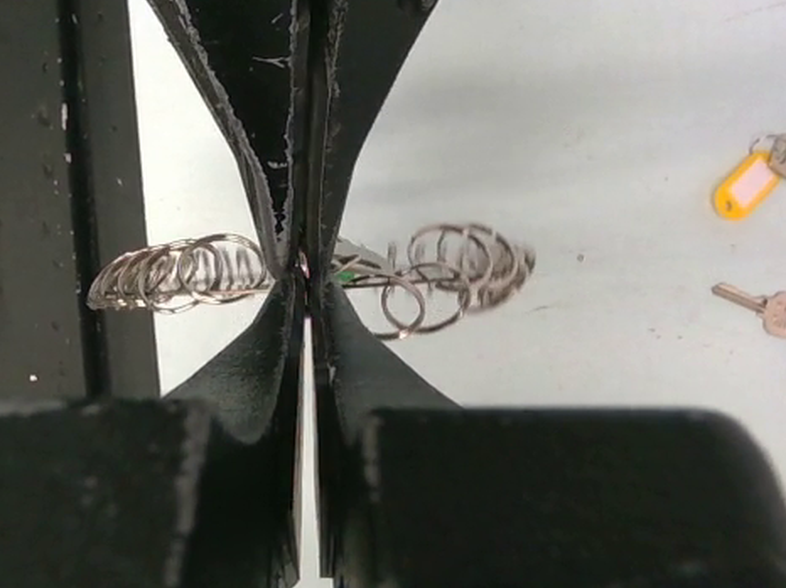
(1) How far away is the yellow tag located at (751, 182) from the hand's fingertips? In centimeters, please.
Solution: 33.2
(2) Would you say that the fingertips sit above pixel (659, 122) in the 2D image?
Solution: no
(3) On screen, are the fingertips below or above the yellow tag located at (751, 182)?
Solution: below
